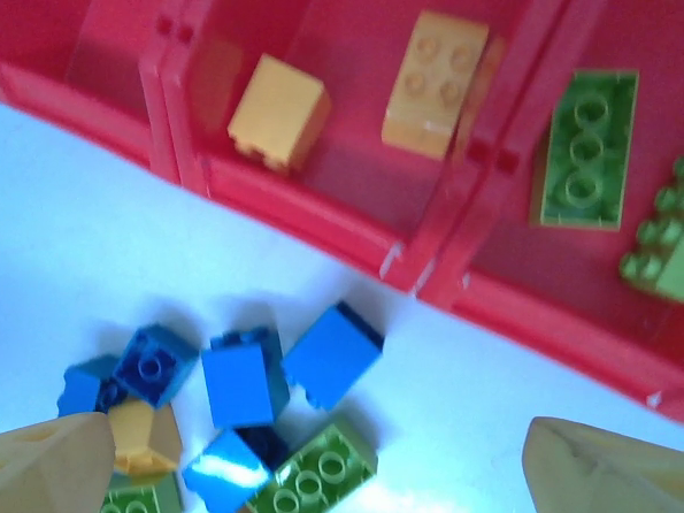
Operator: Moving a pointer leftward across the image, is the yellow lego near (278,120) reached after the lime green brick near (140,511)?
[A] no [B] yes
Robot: [A] no
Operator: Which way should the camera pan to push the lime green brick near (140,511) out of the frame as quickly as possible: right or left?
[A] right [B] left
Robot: [A] right
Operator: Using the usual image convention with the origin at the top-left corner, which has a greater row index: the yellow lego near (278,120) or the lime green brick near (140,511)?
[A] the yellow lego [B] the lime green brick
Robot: [B] the lime green brick
